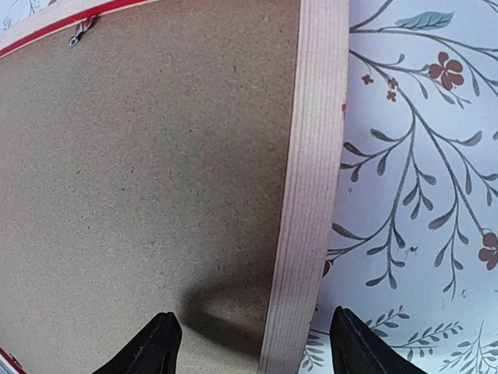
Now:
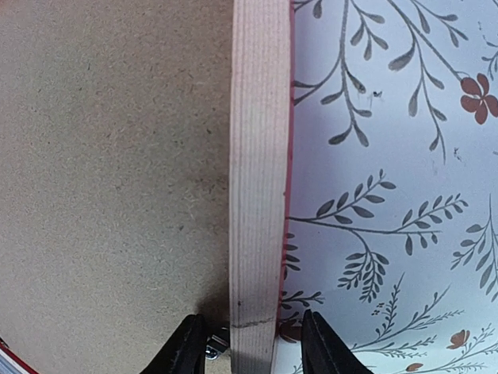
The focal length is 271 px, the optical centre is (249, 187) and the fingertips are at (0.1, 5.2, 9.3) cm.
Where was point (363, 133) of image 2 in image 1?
[394, 279]
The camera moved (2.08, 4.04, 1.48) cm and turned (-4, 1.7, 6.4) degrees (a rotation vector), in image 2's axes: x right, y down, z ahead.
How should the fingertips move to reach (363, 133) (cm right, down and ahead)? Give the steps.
Match in image 1: (394, 279)
Lens distortion: too large to triangulate
Estimated depth ≈ 8.1 cm
Right of the camera ≈ 3.7 cm
Down from the camera ≈ -1.7 cm
Offset = (right, down, depth) − fingertips = (3.7, -1.7, 8.1) − (0.1, 5.2, 9.3) = (3.6, -6.9, -1.2) cm
Is that point where the fingertips would close? no
